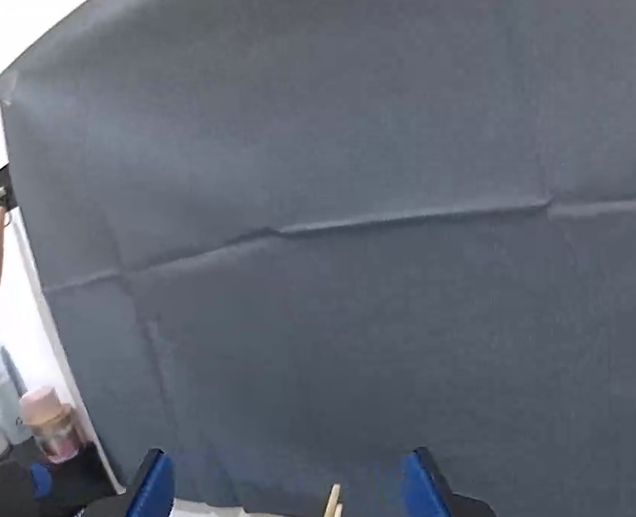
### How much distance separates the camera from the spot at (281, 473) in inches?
about 17.7in

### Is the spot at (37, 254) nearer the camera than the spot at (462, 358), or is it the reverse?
the spot at (462, 358)

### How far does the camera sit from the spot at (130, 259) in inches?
about 18.1in

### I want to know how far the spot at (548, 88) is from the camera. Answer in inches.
about 11.0in

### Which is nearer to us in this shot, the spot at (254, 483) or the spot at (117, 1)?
the spot at (117, 1)

